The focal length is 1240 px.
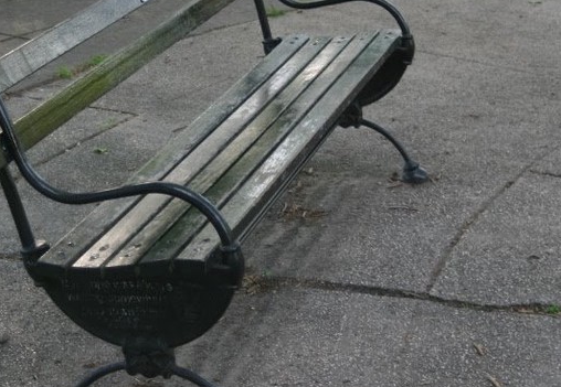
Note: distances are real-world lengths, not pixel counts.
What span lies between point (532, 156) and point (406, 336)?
165 cm

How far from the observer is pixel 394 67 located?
17.0 ft

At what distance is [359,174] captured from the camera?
17.1 feet

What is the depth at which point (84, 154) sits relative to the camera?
544 cm

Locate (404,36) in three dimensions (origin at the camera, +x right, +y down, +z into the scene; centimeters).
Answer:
(50, -63, 502)

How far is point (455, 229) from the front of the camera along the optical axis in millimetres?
4653

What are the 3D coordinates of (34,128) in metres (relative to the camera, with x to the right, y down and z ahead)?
(-0.68, -0.18, 3.43)

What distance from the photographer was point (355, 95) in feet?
15.2

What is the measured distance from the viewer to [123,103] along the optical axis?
608cm

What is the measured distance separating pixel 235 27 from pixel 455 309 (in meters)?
3.53

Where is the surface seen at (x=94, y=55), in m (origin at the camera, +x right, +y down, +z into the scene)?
(-1.03, -0.76, 6.82)

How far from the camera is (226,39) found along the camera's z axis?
699 centimetres

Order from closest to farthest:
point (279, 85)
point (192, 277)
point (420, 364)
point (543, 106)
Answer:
point (192, 277) → point (420, 364) → point (279, 85) → point (543, 106)

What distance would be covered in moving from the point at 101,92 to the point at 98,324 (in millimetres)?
845

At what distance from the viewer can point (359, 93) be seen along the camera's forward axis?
192 inches

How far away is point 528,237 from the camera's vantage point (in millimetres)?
4575

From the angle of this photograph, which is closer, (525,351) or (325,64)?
(525,351)

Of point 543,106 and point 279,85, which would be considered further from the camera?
point 543,106

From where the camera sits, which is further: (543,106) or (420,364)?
(543,106)

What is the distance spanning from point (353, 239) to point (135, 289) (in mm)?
1478

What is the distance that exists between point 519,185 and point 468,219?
0.40 m

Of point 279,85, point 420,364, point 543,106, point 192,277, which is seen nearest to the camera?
point 192,277

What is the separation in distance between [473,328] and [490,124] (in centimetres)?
188
